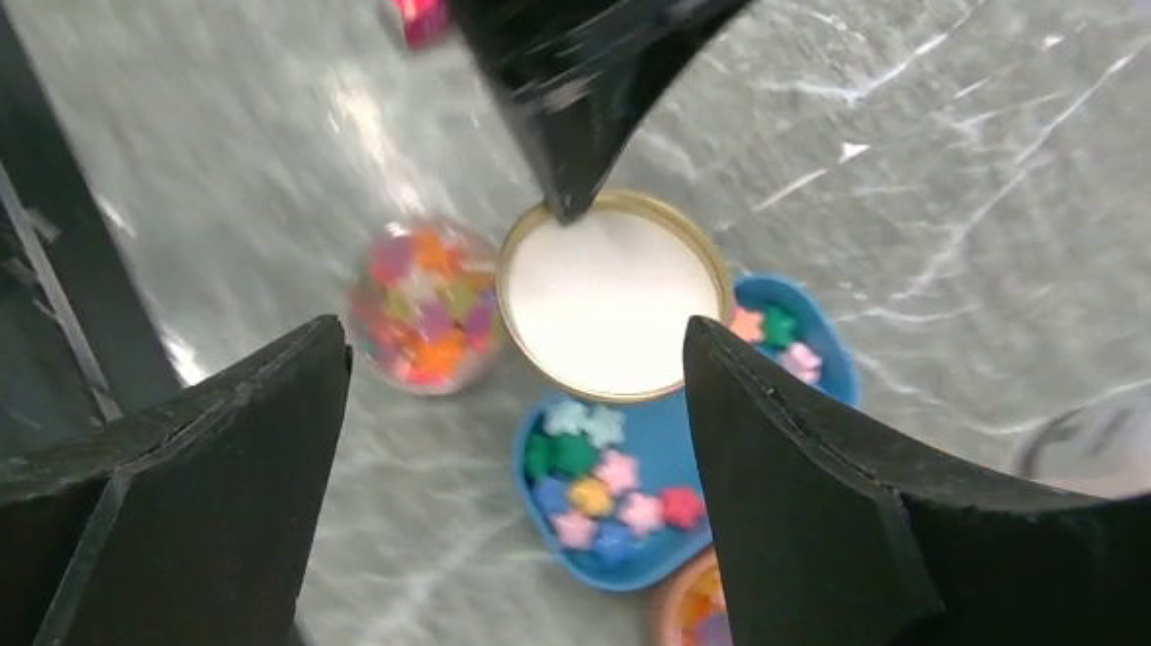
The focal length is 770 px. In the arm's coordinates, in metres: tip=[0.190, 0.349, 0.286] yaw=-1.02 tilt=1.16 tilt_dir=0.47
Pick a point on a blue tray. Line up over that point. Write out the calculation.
Blue tray: pixel (656, 425)
Where the gripper would land: (439, 412)
Gap right in the image ≈ 0.120 m
Gap up in the image ≈ -0.006 m
Image right, in the arm's axes = (cos(yaw), sin(yaw)) = (cos(-1.02), sin(-1.02)) = (0.523, -0.852)
Image up, in the arm's axes = (-sin(yaw), cos(yaw)) = (0.852, 0.523)
Move = gap right × image right + gap up × image up = 0.120 × (0.523, -0.852) + (-0.006) × (0.852, 0.523) = (0.058, -0.105) m
New position = tip + move = (0.190, 0.349) + (0.058, -0.105) = (0.248, 0.244) m
Length of the move = √(0.058² + (-0.105)²) = 0.120 m
Already lined up (within 0.02 m)? 0.120 ≥ 0.02, so no
